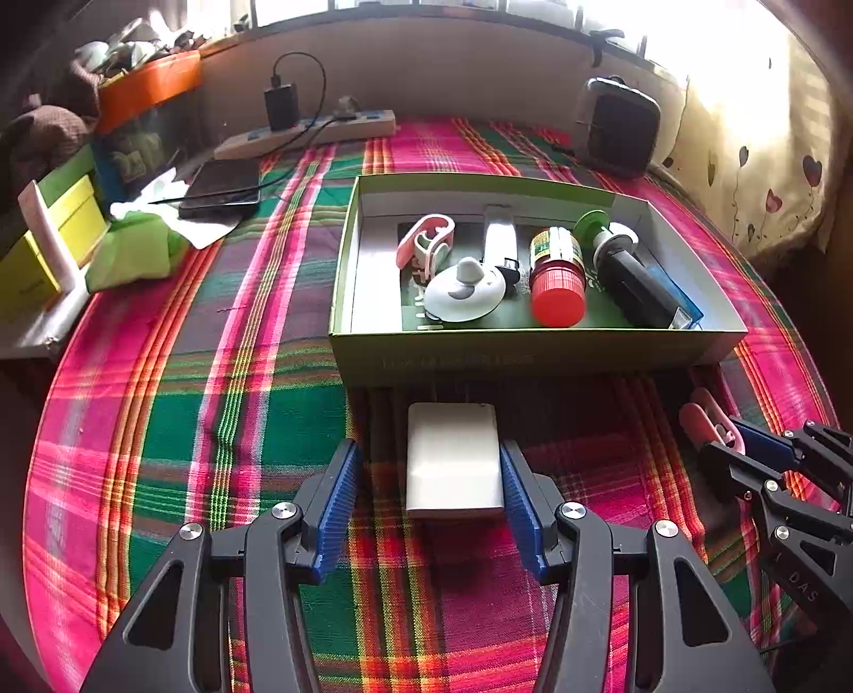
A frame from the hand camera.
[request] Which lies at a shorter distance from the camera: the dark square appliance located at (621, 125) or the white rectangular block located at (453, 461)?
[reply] The white rectangular block.
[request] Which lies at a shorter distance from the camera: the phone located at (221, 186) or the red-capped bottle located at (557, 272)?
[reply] The red-capped bottle.
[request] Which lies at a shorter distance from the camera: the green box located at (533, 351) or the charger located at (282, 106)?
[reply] The green box.
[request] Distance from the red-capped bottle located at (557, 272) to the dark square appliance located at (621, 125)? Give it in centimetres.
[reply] ~34.3 cm.
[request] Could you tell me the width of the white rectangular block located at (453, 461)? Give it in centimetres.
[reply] ~3.2 cm.
